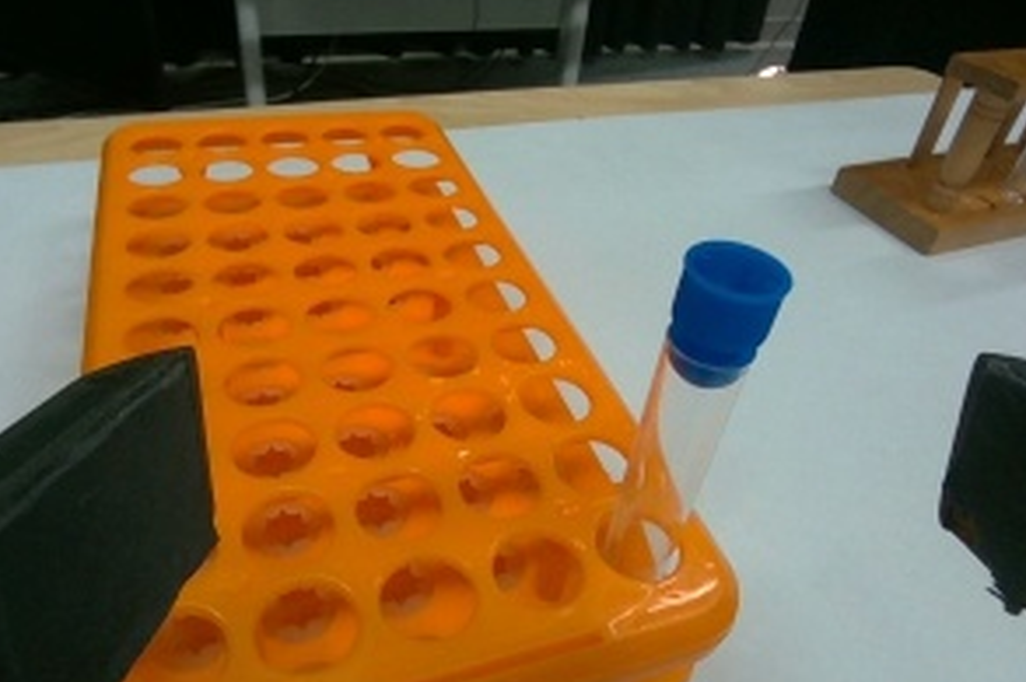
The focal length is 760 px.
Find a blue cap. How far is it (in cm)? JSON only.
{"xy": [733, 278], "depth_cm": 11.9}
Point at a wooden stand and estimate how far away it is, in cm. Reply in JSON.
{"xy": [929, 194], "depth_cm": 36.9}
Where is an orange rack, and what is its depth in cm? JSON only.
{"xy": [407, 627], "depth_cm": 14.2}
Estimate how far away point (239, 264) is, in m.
0.223
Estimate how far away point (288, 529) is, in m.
0.158
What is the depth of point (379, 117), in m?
0.312
